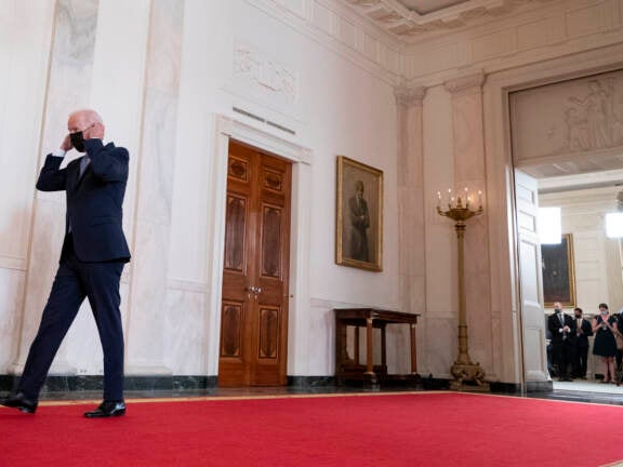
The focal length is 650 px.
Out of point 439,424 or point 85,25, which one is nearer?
point 439,424

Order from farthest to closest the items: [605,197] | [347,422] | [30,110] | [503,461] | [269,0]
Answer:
[605,197]
[269,0]
[30,110]
[347,422]
[503,461]

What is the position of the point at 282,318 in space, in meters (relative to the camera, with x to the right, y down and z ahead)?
(-0.33, 0.99, 7.61)

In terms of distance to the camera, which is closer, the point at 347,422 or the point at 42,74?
the point at 347,422

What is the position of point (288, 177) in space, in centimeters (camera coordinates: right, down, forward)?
(-28, -67, 794)

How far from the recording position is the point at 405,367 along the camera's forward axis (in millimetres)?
8907

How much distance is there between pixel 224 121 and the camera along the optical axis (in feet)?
22.9

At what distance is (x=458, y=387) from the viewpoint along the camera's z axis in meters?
7.87

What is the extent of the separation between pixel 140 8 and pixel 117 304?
393 cm

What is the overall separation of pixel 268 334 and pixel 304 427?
4323mm

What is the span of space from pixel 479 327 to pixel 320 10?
466 centimetres

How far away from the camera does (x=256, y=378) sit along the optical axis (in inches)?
283

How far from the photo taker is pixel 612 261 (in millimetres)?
13831

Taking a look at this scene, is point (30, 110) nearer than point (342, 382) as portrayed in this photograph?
Yes

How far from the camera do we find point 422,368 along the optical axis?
8933mm

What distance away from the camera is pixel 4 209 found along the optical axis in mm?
5240

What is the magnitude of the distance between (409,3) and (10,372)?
6.97 metres

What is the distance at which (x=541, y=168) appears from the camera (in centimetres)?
876

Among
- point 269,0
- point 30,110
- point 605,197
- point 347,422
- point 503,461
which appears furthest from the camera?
point 605,197

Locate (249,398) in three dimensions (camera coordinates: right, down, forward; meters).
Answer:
(-0.46, 1.23, 4.90)

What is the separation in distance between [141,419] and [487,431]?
1.71m

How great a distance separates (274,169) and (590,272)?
9.20 metres

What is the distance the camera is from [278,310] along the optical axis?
758 cm
